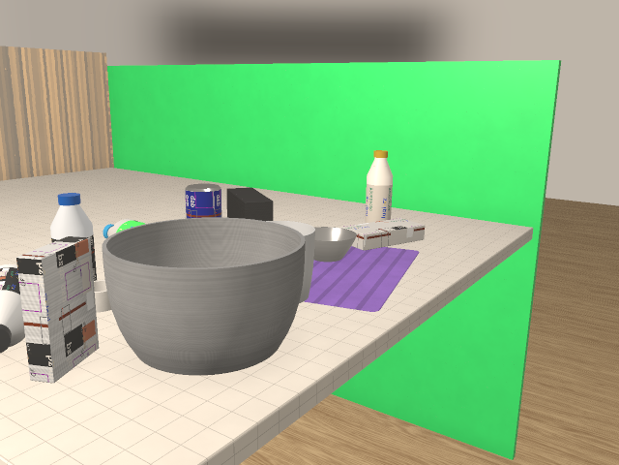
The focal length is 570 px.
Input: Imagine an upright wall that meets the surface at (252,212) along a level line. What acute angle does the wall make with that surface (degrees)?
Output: 0 deg
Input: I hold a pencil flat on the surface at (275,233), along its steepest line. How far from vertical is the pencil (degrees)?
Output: 0 deg
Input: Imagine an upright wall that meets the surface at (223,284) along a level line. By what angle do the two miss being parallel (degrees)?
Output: 1 deg
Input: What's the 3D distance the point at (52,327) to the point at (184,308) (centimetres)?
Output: 14.1 centimetres
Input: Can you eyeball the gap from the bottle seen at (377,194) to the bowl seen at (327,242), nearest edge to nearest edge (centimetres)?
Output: 16.6 centimetres
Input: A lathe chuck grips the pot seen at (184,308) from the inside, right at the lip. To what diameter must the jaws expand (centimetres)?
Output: 22.1 centimetres
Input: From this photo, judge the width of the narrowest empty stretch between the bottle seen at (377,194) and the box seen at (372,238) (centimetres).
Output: 1.3 centimetres
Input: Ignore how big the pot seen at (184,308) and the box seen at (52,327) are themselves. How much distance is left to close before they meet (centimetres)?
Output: 1.3 centimetres
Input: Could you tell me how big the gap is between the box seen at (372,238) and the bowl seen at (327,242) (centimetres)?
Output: 3.5 centimetres
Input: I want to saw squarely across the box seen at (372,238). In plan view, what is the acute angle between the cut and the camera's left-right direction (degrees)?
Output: 56 deg
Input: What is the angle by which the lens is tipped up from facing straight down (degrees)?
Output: 76 deg
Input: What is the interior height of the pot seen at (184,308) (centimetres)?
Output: 12.4 centimetres
